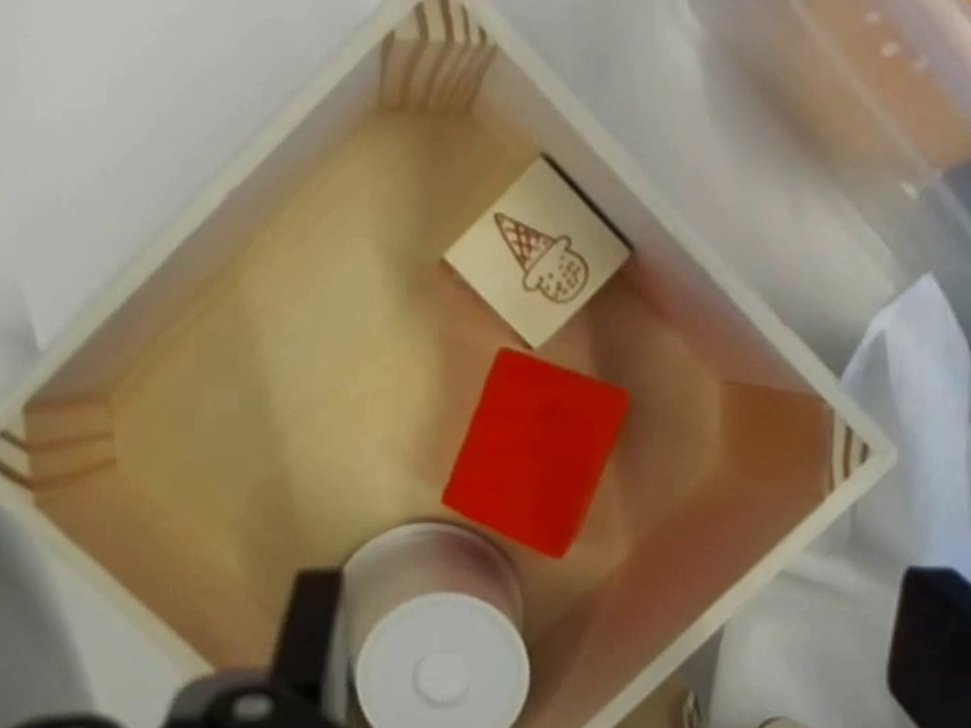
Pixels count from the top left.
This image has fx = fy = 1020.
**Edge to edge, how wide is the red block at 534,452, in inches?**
approx. 1.3in

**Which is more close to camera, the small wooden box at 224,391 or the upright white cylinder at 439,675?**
the upright white cylinder

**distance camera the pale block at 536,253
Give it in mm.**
approx. 225mm

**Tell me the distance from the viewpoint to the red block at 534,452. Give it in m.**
approx. 0.232m

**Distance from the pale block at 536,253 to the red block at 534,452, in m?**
approx. 0.044m

